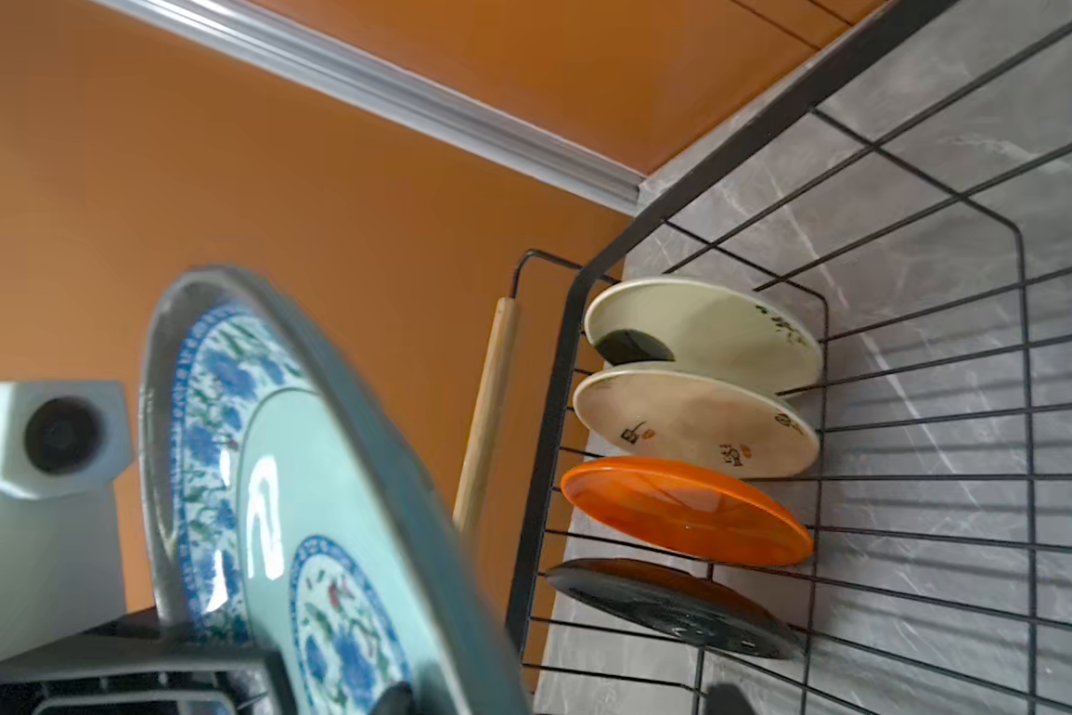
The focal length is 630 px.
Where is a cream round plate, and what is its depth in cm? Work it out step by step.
Location: (669, 412)
Endpoints: (576, 391), (819, 445)
Size in pixels = sqrt((819 - 576)**2 + (445 - 391)**2) = 249 px
Physical size ~ 14.7 cm
Distance from the camera = focal length * physical size / size in pixels = 630 * 14.7 / 249 = 37.2 cm
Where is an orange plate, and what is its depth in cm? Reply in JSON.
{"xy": [681, 513], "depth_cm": 40.5}
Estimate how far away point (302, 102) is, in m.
0.722
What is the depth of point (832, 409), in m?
0.398
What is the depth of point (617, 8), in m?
0.558
